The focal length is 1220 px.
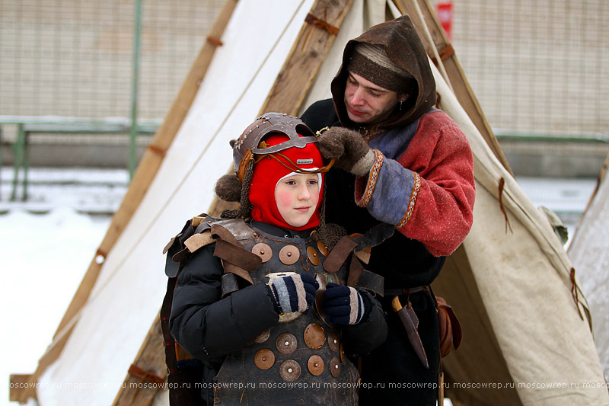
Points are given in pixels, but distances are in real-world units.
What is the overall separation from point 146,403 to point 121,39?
1478 centimetres

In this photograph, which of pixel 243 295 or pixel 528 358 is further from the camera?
pixel 528 358

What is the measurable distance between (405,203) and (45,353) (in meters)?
3.95

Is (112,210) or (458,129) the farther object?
(112,210)

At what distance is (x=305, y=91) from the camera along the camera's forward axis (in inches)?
188

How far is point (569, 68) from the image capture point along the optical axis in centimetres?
1969

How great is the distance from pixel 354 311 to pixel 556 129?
17087mm

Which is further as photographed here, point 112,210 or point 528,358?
point 112,210

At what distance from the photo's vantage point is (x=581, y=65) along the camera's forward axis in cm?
1973

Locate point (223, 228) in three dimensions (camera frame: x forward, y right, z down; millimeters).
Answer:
(3379, -224, 69)

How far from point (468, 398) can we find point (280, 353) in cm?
394

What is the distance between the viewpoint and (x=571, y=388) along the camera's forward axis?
5.05 metres

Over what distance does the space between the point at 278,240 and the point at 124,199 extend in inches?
178

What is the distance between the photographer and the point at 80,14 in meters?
18.5

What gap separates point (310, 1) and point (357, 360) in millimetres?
1960

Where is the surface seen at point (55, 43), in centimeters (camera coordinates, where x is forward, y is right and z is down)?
(1848, -376, -242)

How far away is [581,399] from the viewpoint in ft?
16.5

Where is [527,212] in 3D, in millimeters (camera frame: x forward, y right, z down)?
(5137, 936, 42)

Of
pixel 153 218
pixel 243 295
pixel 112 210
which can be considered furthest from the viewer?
pixel 112 210

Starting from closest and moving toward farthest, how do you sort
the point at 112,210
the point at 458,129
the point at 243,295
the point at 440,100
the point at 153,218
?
1. the point at 243,295
2. the point at 458,129
3. the point at 440,100
4. the point at 153,218
5. the point at 112,210

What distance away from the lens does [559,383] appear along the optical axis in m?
5.07

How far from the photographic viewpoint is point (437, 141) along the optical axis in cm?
381

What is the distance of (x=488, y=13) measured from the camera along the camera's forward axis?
64.5 ft
